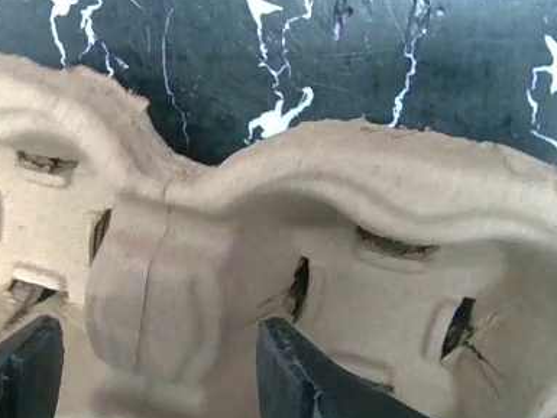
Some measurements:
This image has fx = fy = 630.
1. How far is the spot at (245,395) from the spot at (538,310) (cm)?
7.5
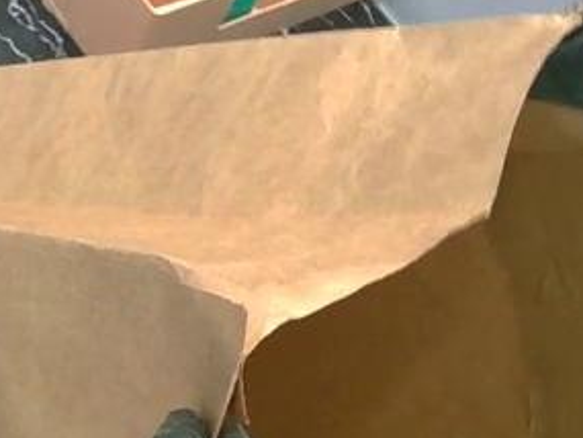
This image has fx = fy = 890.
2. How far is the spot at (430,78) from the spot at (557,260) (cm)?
7.5
